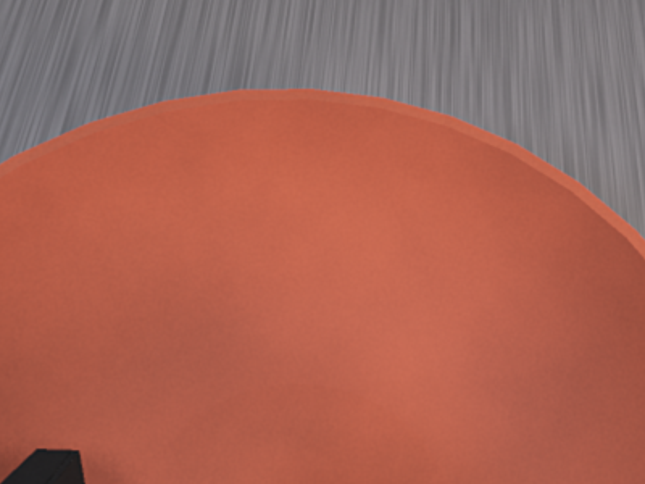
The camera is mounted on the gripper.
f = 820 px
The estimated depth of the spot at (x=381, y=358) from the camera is 201 millimetres.
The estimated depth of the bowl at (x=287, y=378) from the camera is 201 millimetres.
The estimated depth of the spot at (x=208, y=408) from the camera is 199 millimetres.
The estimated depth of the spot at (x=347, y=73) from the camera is 251 millimetres.
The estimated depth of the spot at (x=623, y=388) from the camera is 172 millimetres.
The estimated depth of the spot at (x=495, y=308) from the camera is 192 millimetres.
